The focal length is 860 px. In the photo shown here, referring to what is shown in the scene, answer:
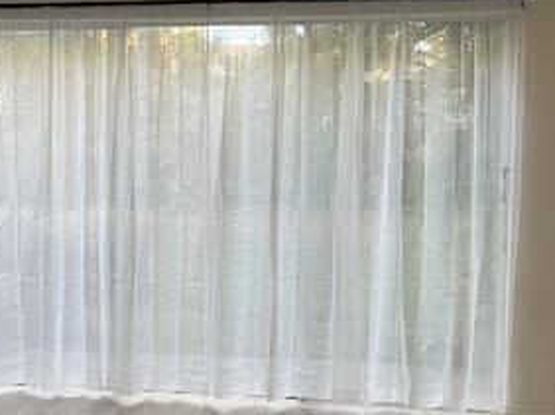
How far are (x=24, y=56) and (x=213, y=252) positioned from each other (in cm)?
159

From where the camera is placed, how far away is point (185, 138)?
4898 mm

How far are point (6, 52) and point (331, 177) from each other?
79.5 inches

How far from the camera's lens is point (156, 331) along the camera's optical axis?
4925 millimetres

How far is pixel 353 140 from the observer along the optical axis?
15.8ft

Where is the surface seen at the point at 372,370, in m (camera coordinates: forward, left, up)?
(4.86, -0.53, -0.92)

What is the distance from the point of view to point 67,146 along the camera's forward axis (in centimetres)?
491

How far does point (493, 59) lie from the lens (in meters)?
4.80

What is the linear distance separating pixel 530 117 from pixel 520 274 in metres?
0.84

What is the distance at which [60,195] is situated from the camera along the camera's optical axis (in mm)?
4919

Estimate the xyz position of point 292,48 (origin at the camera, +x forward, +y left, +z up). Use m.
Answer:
(4.85, -0.07, 0.88)

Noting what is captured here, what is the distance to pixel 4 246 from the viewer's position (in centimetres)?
494

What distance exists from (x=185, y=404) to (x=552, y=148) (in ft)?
8.00

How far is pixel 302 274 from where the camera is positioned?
4.83m

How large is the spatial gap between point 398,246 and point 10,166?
227 centimetres

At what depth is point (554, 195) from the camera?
4777 mm

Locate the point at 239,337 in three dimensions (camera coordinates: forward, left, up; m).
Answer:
(4.91, 0.22, -0.75)

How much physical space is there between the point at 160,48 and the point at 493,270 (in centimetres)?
221
